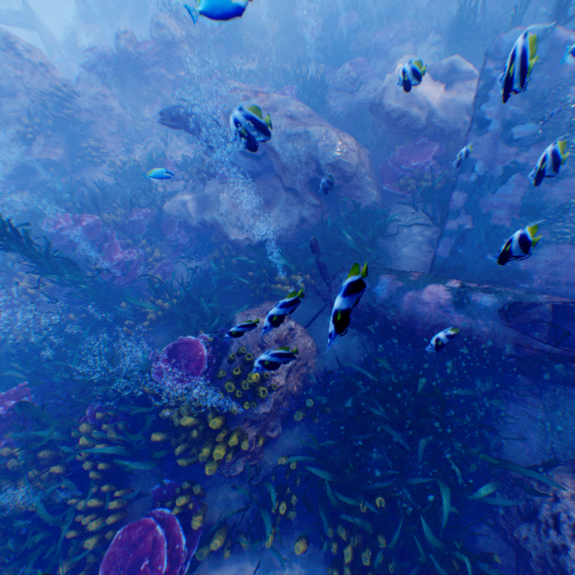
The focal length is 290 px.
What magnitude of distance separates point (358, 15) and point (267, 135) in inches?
598

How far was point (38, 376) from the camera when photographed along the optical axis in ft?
21.6

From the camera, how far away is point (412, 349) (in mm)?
5852

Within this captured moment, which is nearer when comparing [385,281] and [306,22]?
[385,281]

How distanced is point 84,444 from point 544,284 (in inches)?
348

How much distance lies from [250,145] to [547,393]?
6.31 m

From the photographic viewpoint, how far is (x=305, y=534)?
14.9 ft

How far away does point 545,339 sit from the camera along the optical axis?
15.5ft

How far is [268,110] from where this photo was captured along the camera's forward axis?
29.0 feet

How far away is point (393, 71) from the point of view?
26.5 feet

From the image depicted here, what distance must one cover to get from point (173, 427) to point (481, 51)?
1566cm

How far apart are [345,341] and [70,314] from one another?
306 inches

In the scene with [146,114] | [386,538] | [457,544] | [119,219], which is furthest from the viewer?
[146,114]

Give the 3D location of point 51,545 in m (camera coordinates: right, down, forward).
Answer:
(-3.49, 3.82, 4.25)

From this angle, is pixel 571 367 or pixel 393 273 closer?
pixel 571 367

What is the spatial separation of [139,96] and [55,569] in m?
15.0

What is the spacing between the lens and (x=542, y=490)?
12.6ft

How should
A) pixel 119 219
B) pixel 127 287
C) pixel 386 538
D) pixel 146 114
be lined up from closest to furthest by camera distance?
1. pixel 386 538
2. pixel 127 287
3. pixel 119 219
4. pixel 146 114

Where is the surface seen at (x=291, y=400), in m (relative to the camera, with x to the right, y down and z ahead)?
(0.08, 2.14, 5.46)

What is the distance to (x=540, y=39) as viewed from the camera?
239 inches

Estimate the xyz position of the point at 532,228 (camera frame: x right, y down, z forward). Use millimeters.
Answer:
(1953, -469, 2293)

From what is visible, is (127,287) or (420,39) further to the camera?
(420,39)

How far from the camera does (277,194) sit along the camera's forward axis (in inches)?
340
